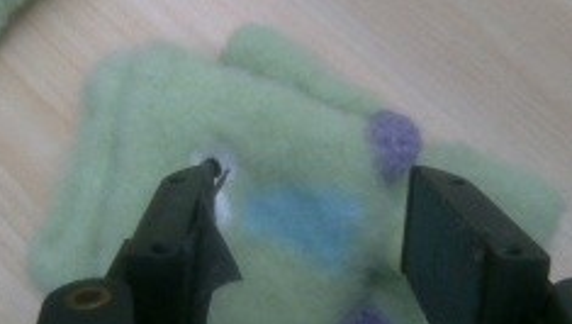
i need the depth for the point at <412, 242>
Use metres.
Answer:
0.096 metres
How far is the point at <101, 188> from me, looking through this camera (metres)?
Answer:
0.125 metres
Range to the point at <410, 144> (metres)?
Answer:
0.111 metres
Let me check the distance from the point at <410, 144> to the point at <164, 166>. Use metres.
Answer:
0.051 metres
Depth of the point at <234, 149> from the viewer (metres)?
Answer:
0.114 metres
